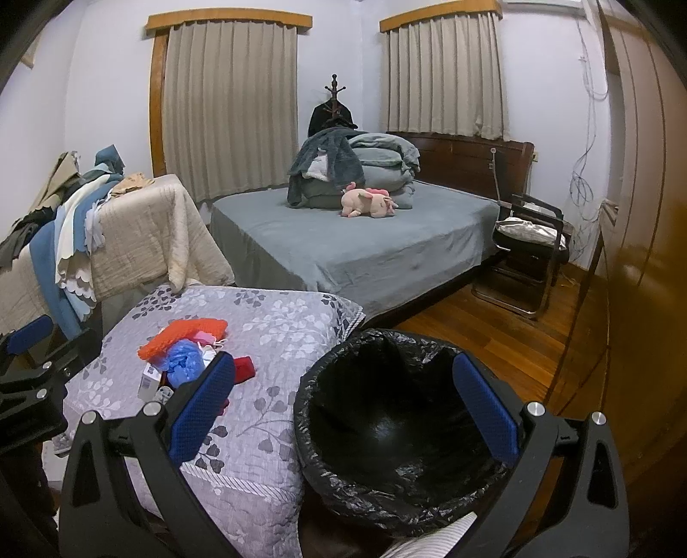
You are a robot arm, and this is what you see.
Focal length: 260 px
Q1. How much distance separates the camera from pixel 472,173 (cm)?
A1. approximately 208.6 cm

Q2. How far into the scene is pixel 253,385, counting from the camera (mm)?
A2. approximately 398 mm

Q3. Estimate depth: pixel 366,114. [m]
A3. approximately 2.875 m

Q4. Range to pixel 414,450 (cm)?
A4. approximately 40.5 cm

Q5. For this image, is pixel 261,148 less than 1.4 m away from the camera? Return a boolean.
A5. false

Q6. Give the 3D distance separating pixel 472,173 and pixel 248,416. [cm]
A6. approximately 250.3 cm

